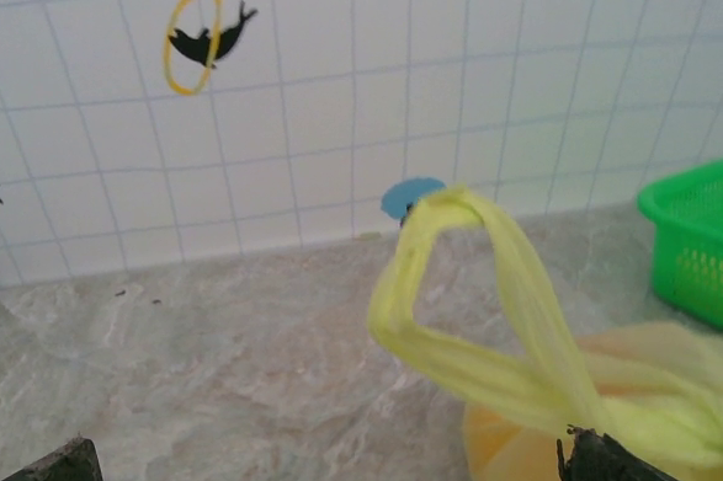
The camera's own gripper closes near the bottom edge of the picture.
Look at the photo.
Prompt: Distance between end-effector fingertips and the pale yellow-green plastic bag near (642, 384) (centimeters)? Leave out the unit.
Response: 17.7

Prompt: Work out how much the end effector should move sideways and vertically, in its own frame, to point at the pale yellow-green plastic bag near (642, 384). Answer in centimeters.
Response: 13.6 right, 5.7 down

